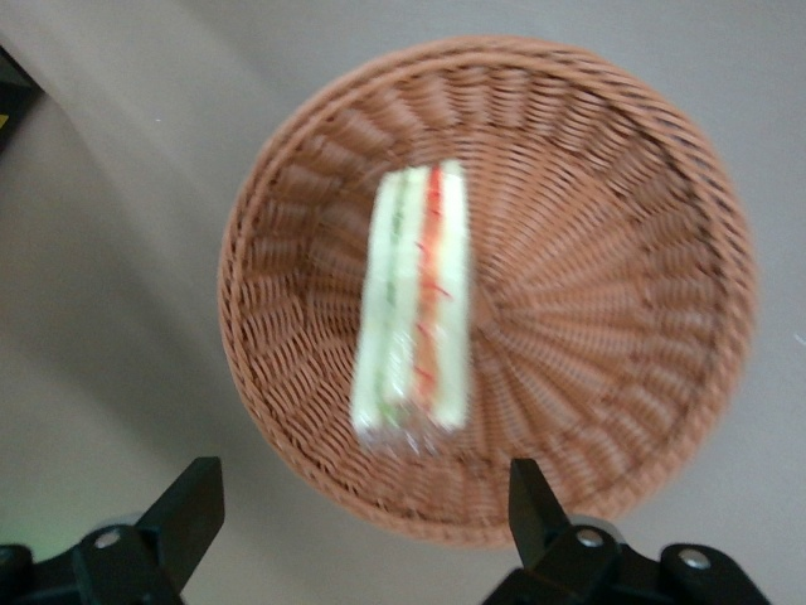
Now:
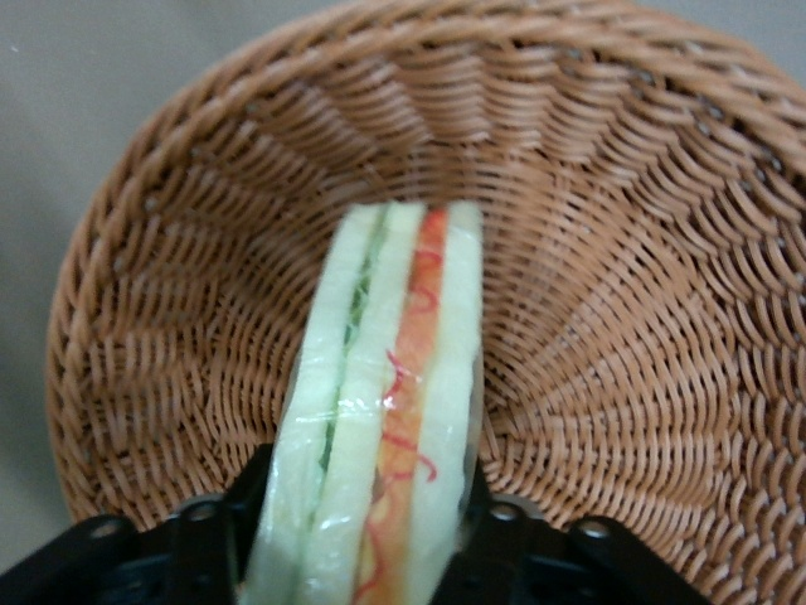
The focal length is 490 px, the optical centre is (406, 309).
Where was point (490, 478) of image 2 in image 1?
[497, 337]
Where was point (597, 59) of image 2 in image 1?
[506, 68]
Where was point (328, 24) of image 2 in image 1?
[361, 74]
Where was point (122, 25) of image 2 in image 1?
[225, 92]
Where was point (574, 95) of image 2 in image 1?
[501, 88]
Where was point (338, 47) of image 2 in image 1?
[367, 86]
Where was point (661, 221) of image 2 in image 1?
[572, 152]
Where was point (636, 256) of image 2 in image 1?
[561, 176]
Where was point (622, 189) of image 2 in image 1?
[545, 137]
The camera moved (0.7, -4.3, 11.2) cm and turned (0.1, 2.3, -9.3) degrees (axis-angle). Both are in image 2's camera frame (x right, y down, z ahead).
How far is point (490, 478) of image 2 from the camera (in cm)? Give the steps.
Match in image 1: (497, 337)
Lens distortion: small
With the camera's turn undone = (497, 337) rotated by (-0.1, -2.3, 9.3) degrees = (471, 350)
Parallax in y = 350 - 478 = -128 px
Pixels from centre = 350 - 309 = 41 px
Depth = (focal length * move down - pixels from centre * move ahead) / parallax = (490 * (-4.3) - 41 * 11.2) / (-128) = (-2107 - 459.2) / (-128) = -2566.2 / (-128) = 20.0 cm
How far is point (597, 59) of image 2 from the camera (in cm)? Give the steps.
Match in image 1: (506, 68)
Lens distortion: small
With the camera's turn undone = (506, 68) rotated by (-0.1, -2.3, 9.3) degrees = (523, 89)
Parallax in x = 523 - 597 = -74 px
Pixels from centre = 523 - 406 = 117 px
Depth = (focal length * move right - pixels from centre * move ahead) / parallax = (490 * 0.7 - 117 * 11.2) / (-74) = (343 - 1310.4) / (-74) = -967.4 / (-74) = 13.1 cm
